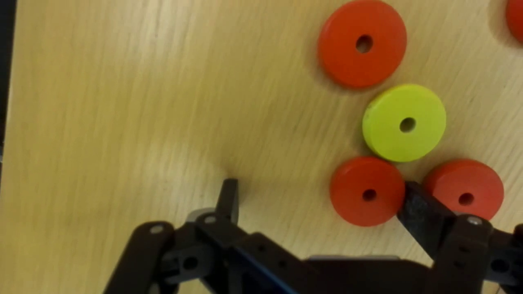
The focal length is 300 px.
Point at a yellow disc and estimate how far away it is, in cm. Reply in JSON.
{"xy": [387, 130], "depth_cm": 13.9}
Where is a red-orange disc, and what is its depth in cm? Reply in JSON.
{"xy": [353, 183], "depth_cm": 14.8}
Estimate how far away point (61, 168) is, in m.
0.16
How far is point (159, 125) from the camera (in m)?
0.15
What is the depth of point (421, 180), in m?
0.16
